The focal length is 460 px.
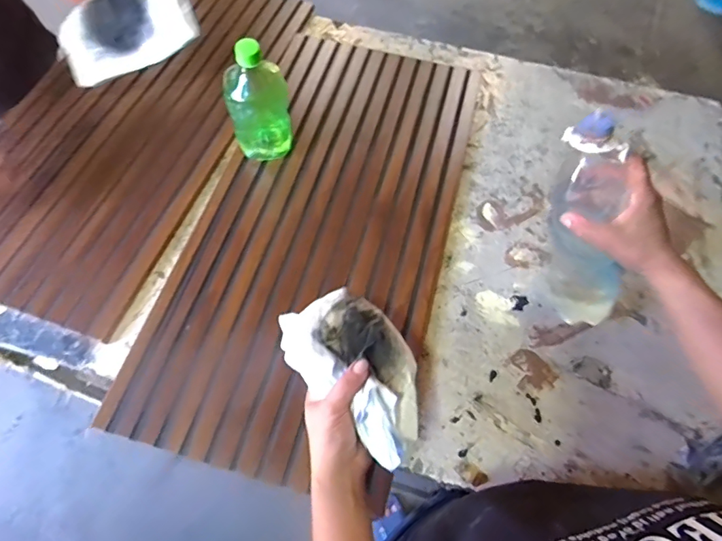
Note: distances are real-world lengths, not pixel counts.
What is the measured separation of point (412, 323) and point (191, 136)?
0.489 meters

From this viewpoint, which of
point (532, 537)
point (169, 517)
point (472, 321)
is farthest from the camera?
point (169, 517)

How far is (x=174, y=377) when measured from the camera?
0.593 meters

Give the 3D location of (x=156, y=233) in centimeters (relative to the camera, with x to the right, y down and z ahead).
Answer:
(-31.3, -5.7, 69.9)

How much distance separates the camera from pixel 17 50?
0.812m

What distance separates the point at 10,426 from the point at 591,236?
1610mm

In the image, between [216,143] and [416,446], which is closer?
[416,446]

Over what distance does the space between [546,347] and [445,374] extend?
0.504 feet

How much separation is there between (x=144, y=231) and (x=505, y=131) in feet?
2.083

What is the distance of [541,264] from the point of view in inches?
27.52

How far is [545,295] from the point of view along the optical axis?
0.674m

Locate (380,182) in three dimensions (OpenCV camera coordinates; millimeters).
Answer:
(32, -140, 728)

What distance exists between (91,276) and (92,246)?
0.164 ft

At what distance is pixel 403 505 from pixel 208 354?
925 mm

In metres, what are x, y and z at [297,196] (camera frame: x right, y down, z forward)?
(-0.100, -0.115, 0.715)

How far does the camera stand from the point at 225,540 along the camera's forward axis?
4.099 ft

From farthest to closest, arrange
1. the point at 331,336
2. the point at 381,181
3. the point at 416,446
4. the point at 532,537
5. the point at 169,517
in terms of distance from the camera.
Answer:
the point at 169,517 > the point at 381,181 > the point at 416,446 > the point at 331,336 > the point at 532,537

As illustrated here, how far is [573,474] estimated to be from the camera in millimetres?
569

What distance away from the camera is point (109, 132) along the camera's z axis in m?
0.784

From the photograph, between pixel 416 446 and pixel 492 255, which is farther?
pixel 492 255

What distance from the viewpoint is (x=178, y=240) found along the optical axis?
2.275 feet

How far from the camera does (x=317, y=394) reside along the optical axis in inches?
17.86
